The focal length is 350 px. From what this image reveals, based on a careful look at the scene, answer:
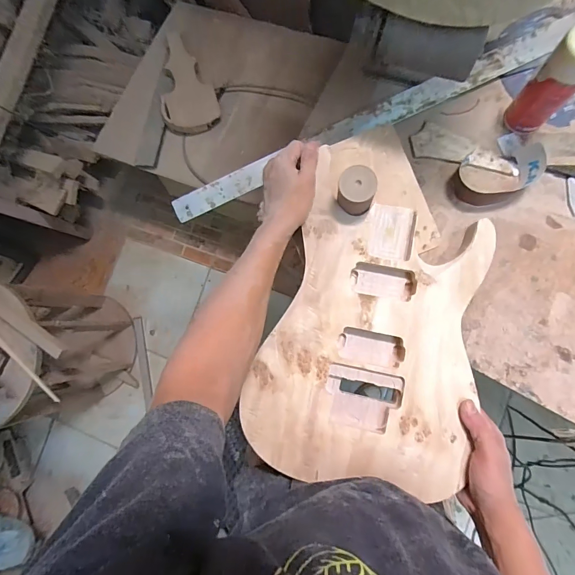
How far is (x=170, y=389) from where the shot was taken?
0.313m

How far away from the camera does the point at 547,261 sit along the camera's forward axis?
0.597m

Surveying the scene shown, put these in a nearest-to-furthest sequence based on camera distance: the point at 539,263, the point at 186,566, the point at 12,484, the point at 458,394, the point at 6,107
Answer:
the point at 186,566 < the point at 458,394 < the point at 539,263 < the point at 6,107 < the point at 12,484

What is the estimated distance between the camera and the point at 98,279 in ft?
4.922

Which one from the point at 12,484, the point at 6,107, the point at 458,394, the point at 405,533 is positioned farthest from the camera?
the point at 12,484

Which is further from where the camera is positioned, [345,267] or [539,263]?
[539,263]

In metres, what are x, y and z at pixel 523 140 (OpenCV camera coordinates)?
(0.410, -0.255, 0.611)

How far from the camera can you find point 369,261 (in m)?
0.459

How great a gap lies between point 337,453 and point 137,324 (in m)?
1.171

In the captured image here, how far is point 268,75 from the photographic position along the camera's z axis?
43.49 inches

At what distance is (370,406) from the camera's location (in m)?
0.459

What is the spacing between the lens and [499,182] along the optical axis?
24.08 inches

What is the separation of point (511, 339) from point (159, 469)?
0.586 m

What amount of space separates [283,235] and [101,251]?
1326mm

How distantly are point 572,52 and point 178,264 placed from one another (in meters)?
1.301

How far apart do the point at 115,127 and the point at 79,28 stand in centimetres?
43.4

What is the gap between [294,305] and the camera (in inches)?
18.48

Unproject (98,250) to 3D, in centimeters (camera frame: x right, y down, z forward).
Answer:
(-80.5, -15.9, 149.8)

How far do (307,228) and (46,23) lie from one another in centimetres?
113.2

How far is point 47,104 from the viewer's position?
3.771 feet

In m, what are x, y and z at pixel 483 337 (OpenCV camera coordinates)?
(0.332, 0.084, 0.594)

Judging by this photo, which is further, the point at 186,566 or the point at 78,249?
the point at 78,249

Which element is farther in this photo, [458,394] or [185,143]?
[185,143]
